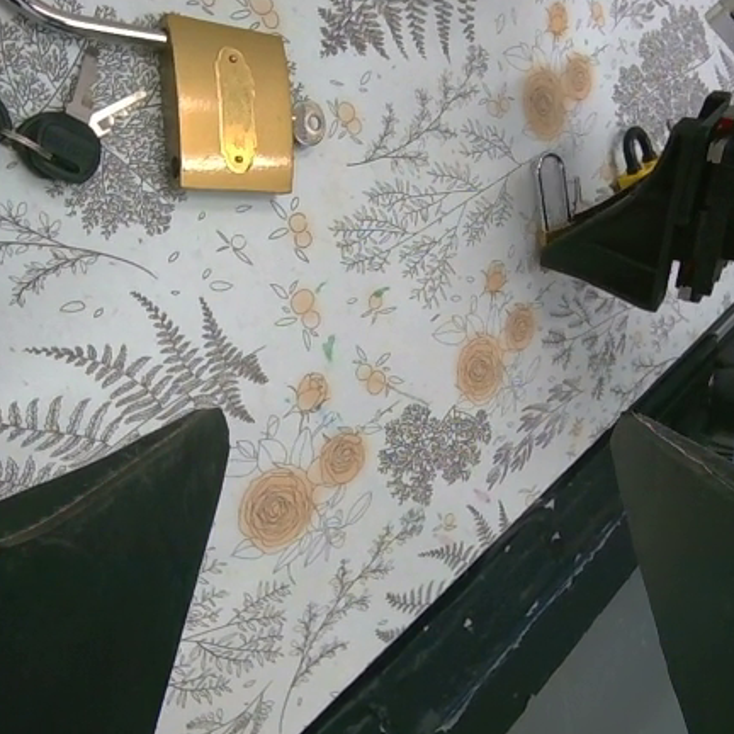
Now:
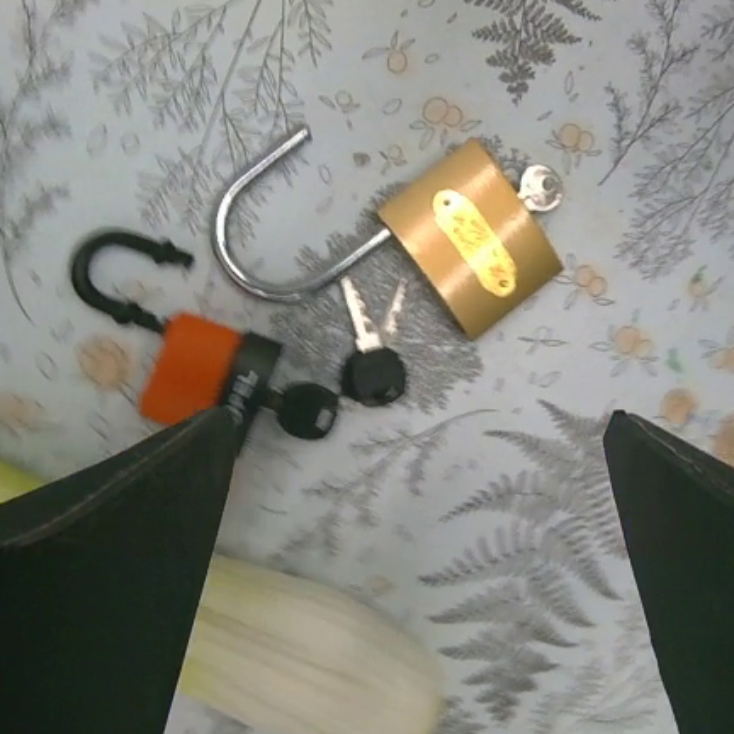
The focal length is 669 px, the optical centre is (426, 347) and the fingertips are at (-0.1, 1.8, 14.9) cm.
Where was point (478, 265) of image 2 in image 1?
[227, 127]
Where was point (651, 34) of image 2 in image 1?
[432, 100]
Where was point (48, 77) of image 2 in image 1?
out of view
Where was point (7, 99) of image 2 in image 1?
out of view
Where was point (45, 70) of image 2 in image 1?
out of view
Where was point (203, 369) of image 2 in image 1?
out of view
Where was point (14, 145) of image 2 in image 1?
out of view
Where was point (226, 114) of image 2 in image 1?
out of view
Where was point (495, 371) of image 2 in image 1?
[178, 242]
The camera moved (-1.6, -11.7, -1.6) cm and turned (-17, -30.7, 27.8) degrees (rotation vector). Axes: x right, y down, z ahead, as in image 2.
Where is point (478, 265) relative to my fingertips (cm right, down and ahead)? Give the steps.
Same point in image 1: (227, 127)
Lens distortion: small
Without the rotation = (227, 127) rotated by (17, 30.7, -27.8) degrees = (442, -53)
Shift in y = -53 − 265 = -318 px
Pixels from centre = -53 − 347 = -400 px
Depth = (focal length × move down − pixels from centre × move ahead) ÷ shift = (669 × (-11.7) − (-400) × (-1.6)) ÷ (-318) = (-7827.3 − 640) ÷ (-318) = -8467.3 ÷ (-318) = 26.6 cm
Right of the camera = (x − centre x) × depth ÷ focal length = (478 − 426) × 26.6 ÷ 669 = 2.1 cm
Down from the camera = (y − centre y) × depth ÷ focal length = (265 − 347) × 26.6 ÷ 669 = -3.3 cm
Offset = (right, down, depth) − fingertips = (2.1, -3.3, 26.6) − (-0.1, 1.8, 14.9) = (2.2, -5.1, 11.7) cm
If I closed now, would that point be between the fingertips? no
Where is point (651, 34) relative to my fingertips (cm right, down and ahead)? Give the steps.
Same point in image 1: (432, 100)
Lens distortion: small
Without the rotation = (432, 100) rotated by (17, 30.7, -27.8) degrees = (629, -272)
Shift in y = -272 − 34 = -306 px
Pixels from centre = -272 − 347 = -619 px
Depth = (focal length × move down − pixels from centre × move ahead) ÷ shift = (669 × (-11.7) − (-619) × (-1.6)) ÷ (-306) = (-7827.3 − 990.4) ÷ (-306) = -8817.7 ÷ (-306) = 28.8 cm
Right of the camera ≈ 9.8 cm
Down from the camera ≈ -13.6 cm
Offset = (right, down, depth) − fingertips = (9.8, -13.6, 28.8) − (-0.1, 1.8, 14.9) = (9.9, -15.4, 13.9) cm
If I closed now, would that point be between the fingertips? no
